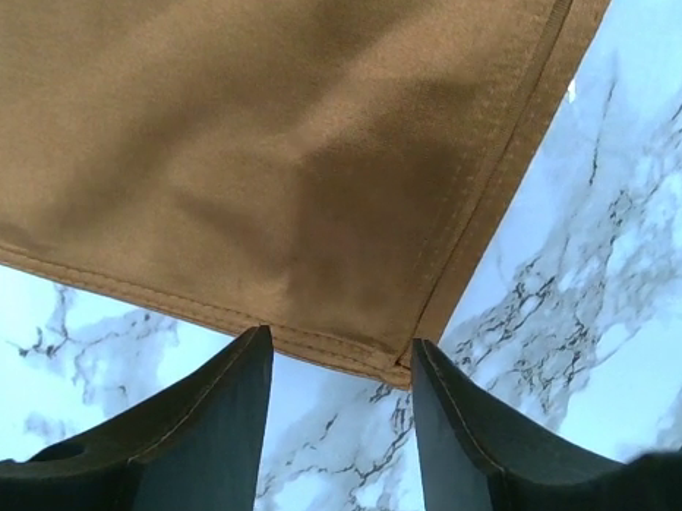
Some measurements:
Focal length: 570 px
Judging by depth only, is pixel (328, 9) nearer to the viewer than pixel (81, 268)?
yes
Along the viewing direction, how far away is pixel (450, 500)?
about 7.9 cm
what is distance between pixel (450, 500) and pixel (328, 9)
about 11.0 cm
Depth reading at pixel (653, 369)?
about 17.2 cm
Camera-to-pixel (454, 334) range?
about 17.4 cm
At what distance from the camera does pixel (331, 322) appear?
about 17.6 cm
What's the depth of pixel (409, 255) in this frame?
about 16.2 cm
Estimate the distance that separates pixel (409, 255) and pixel (331, 322).
about 3.3 cm
